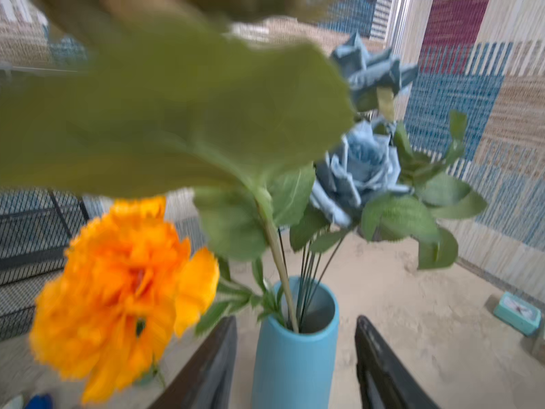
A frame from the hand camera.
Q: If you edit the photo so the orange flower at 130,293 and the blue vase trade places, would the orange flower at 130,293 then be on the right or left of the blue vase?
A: right
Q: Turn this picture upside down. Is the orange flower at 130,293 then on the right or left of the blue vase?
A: right
